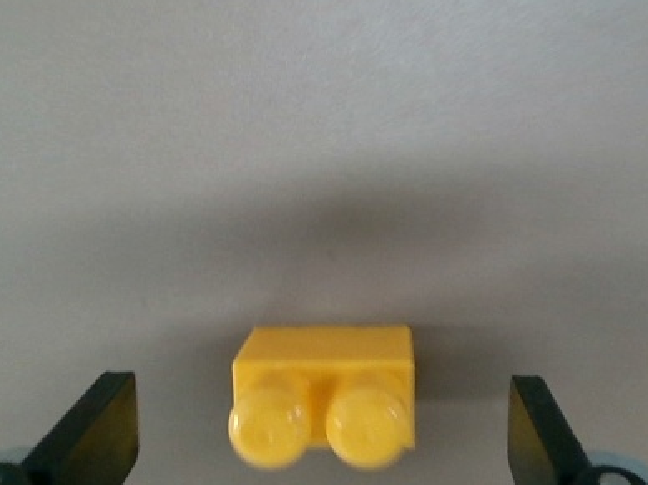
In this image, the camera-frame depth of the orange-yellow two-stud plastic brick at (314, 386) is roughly 21.4 centimeters.
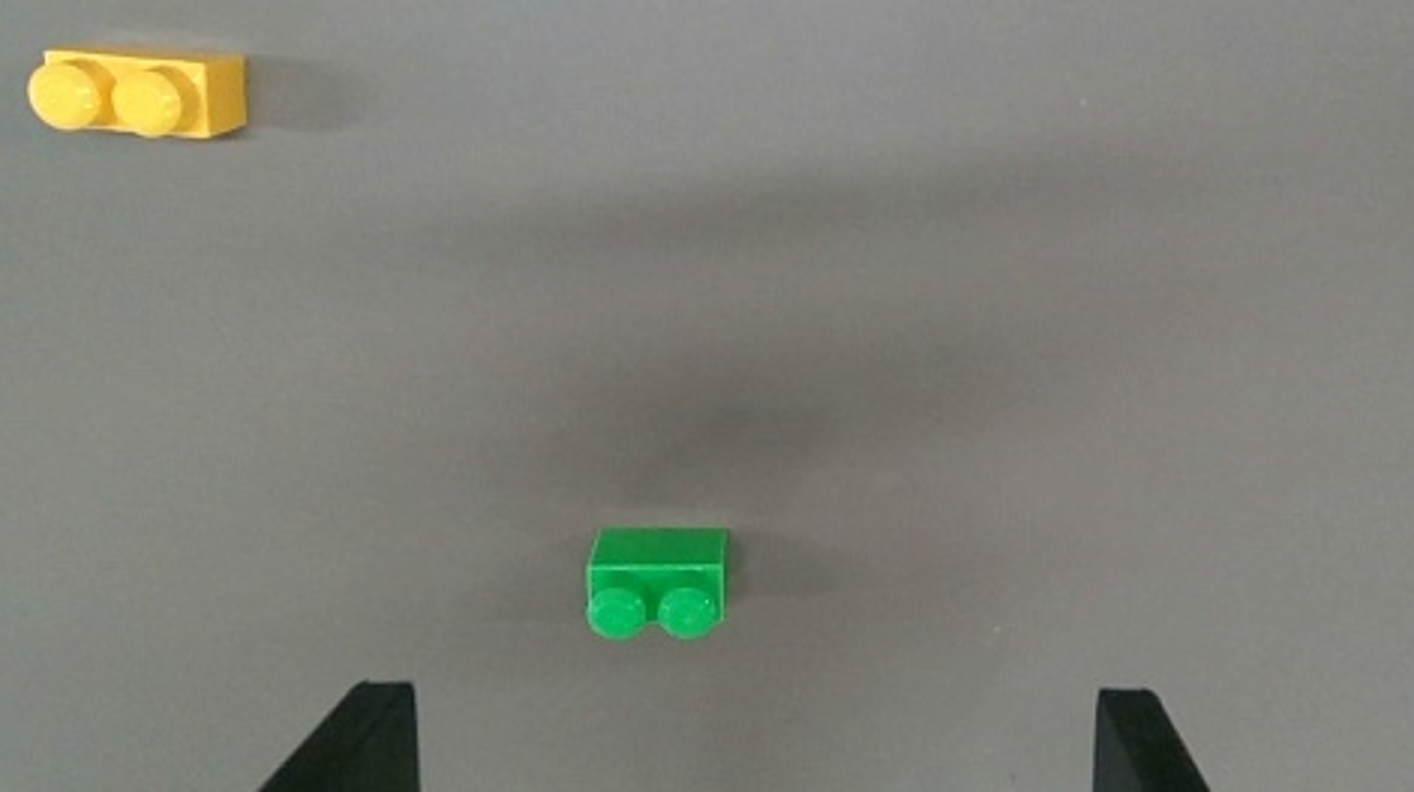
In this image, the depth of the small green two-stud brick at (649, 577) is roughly 54.5 centimeters.
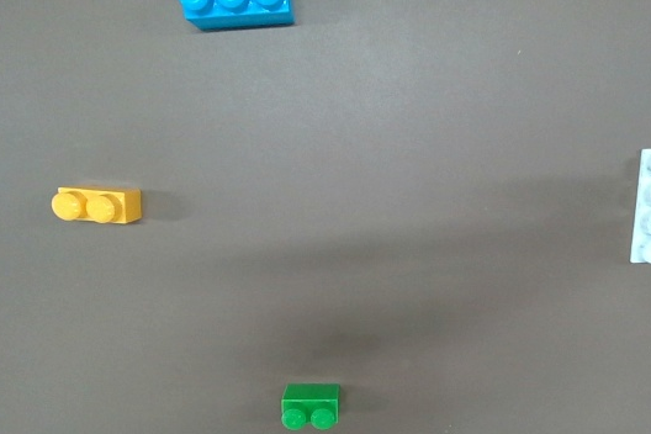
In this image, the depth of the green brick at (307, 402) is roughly 54.4 centimeters.
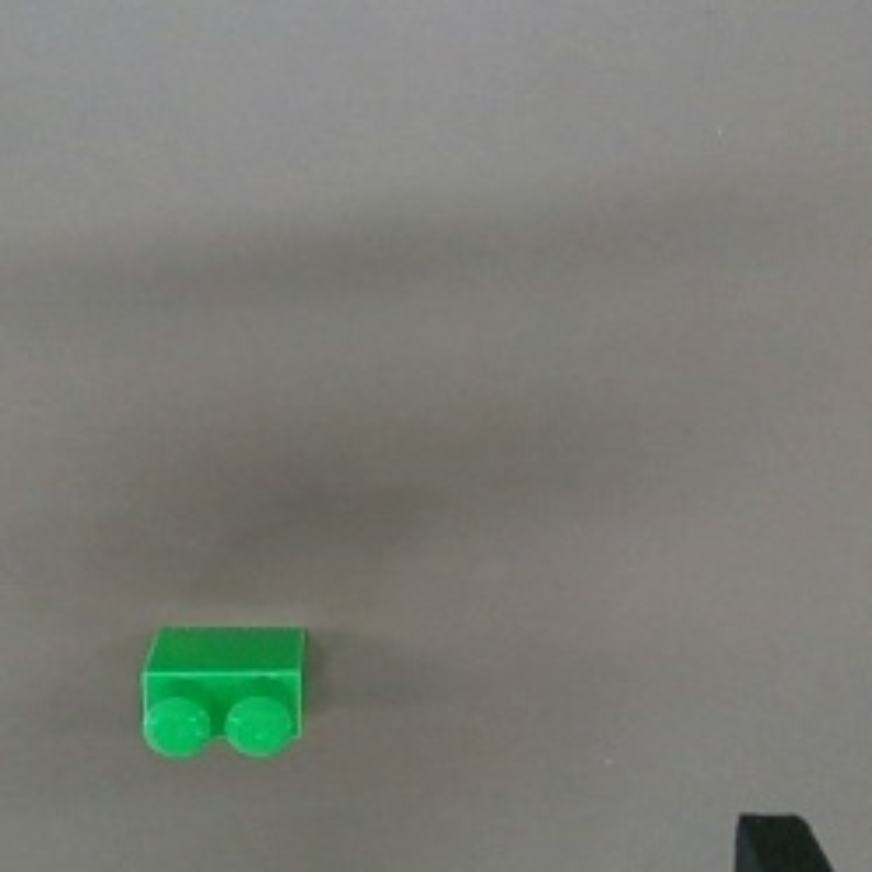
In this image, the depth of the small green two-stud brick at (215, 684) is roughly 54.6 centimeters.
